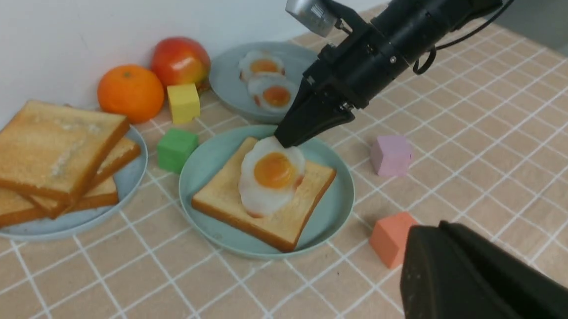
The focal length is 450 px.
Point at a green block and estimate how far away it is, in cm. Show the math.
Location: (177, 144)
Opposite edges: (162, 168), (186, 131)
Span in the image = sqrt((186 - 162)**2 + (168 - 131)**2) = 44 px
Physical span ~ 5.1 cm
Depth = focal length * physical span / span in the image = 450 * 5.1 / 44 = 52.2 cm
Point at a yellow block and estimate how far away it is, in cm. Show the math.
Location: (184, 102)
Opposite edges: (181, 84), (187, 122)
Span in the image = sqrt((187 - 181)**2 + (122 - 84)**2) = 38 px
Physical span ~ 4.9 cm
Depth = focal length * physical span / span in the image = 450 * 4.9 / 38 = 58.0 cm
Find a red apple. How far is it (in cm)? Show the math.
Location: (180, 65)
Opposite edges: (153, 58), (210, 67)
Span in the image = sqrt((210 - 153)**2 + (67 - 58)**2) = 58 px
Physical span ~ 7.6 cm
Depth = focal length * physical span / span in the image = 450 * 7.6 / 58 = 59.0 cm
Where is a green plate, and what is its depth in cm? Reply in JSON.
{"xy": [215, 151], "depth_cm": 53.1}
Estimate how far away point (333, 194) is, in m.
0.490
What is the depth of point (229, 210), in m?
0.437
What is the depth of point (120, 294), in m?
0.402
